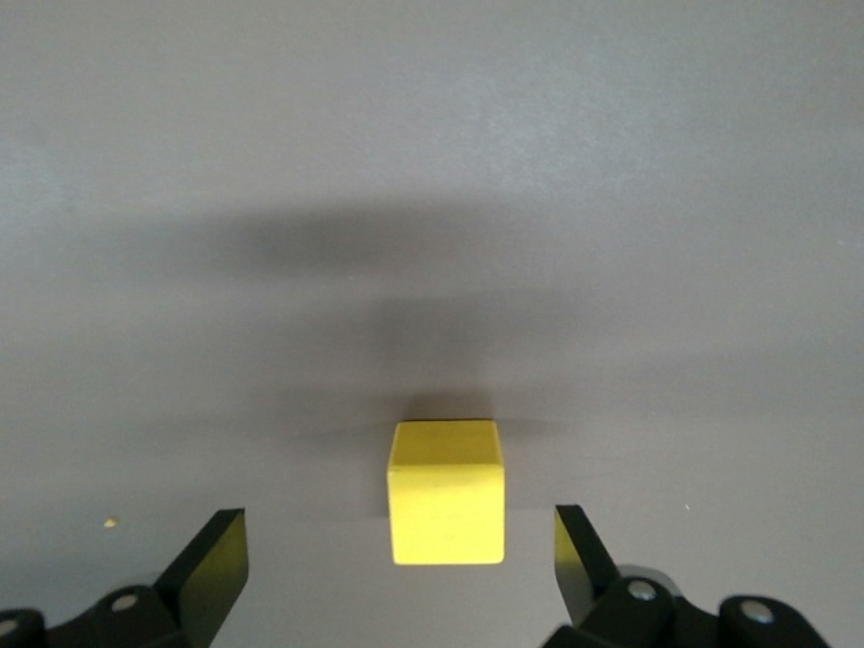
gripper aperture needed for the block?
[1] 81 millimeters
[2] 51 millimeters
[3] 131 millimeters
2
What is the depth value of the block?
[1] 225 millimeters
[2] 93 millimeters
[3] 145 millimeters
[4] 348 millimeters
1
